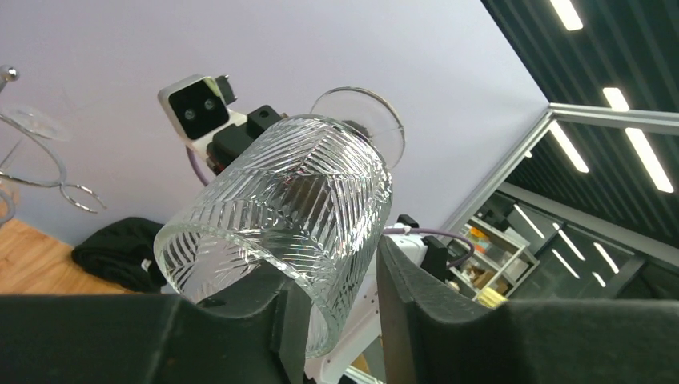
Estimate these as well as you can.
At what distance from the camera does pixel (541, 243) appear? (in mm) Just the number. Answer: 4335
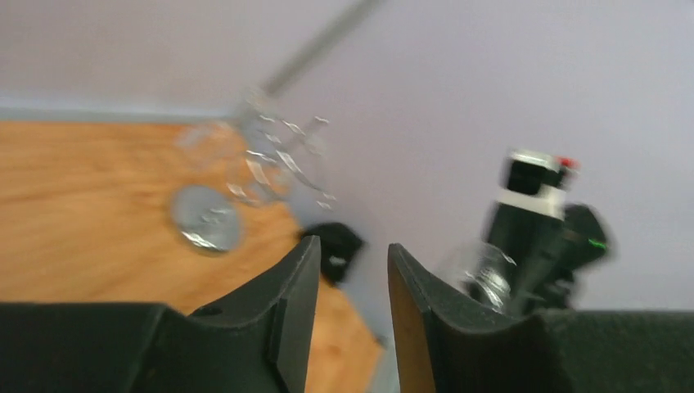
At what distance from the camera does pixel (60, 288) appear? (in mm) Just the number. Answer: 408
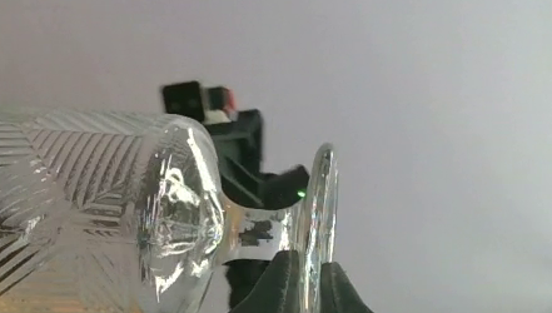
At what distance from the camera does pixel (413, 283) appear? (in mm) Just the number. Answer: 857
